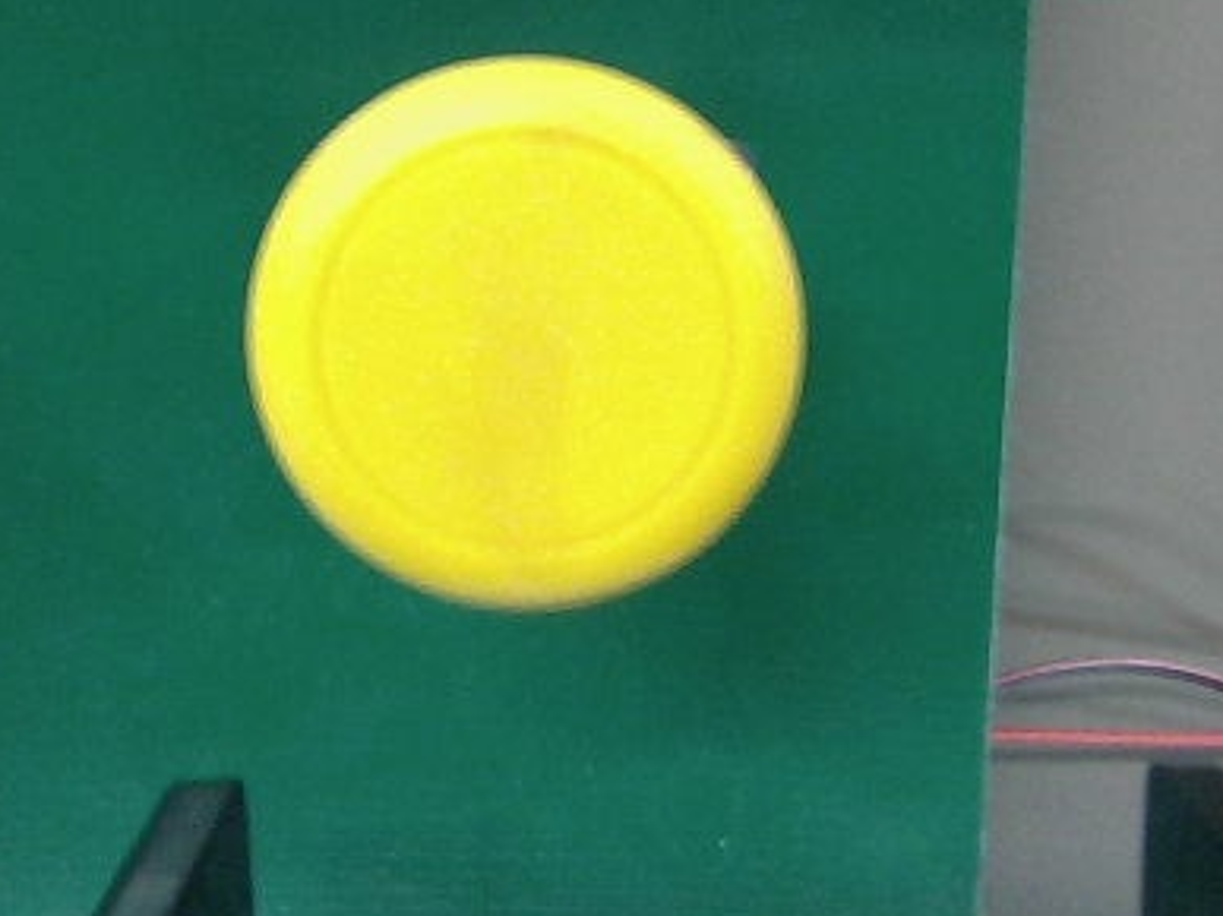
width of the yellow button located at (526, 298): 53 mm
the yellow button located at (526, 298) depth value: 135 mm
